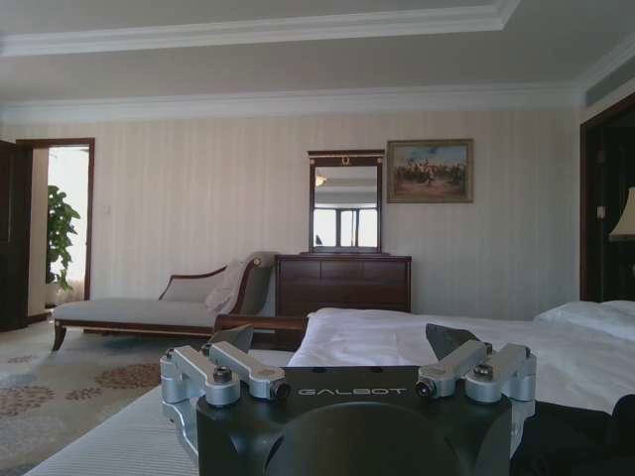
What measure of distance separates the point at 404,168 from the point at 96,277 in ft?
10.90

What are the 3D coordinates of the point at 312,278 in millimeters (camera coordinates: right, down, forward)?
(-54, 294, 3307)

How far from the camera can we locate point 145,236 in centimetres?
400.4

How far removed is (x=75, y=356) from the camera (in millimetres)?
3158

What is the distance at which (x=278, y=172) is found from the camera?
3.85 m

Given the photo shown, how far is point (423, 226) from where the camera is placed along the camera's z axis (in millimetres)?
3674

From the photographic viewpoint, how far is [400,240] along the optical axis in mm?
3696

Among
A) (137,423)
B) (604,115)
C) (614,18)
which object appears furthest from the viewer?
(604,115)

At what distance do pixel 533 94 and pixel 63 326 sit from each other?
469.2 centimetres

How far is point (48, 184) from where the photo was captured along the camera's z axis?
4.51m

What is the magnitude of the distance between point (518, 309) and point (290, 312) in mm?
2072

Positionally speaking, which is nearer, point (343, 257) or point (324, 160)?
point (343, 257)

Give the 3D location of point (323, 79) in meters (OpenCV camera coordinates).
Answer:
(0.050, -1.489, 3.547)

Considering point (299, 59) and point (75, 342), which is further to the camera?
point (75, 342)

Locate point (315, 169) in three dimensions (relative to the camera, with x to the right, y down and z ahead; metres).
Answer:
(-0.033, -0.714, 3.760)

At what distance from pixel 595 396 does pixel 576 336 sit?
593 millimetres

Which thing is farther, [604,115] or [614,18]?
[604,115]

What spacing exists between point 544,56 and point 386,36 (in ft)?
4.36

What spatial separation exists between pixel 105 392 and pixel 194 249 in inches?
69.05

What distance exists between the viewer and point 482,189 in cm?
361.5

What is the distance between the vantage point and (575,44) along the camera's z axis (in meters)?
2.89

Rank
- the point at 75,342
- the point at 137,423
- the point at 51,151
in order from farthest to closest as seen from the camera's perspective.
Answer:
the point at 51,151
the point at 75,342
the point at 137,423

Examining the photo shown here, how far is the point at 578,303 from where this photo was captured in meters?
1.76
